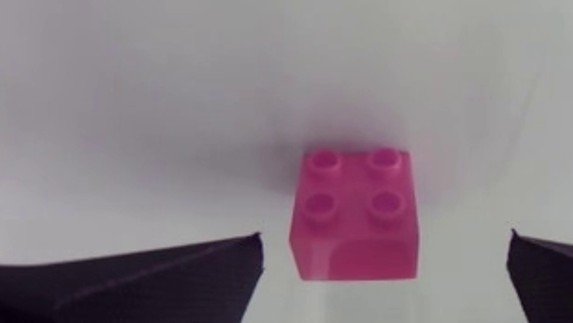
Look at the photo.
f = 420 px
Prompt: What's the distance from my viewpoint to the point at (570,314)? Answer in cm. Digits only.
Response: 6.6

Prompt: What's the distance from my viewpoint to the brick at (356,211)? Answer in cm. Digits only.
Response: 10.3

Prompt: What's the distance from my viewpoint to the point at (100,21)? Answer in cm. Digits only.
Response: 10.4

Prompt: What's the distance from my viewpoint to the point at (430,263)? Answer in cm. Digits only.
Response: 15.1

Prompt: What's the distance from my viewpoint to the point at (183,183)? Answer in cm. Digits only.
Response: 14.1

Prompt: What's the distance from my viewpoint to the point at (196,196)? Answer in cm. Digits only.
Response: 14.4

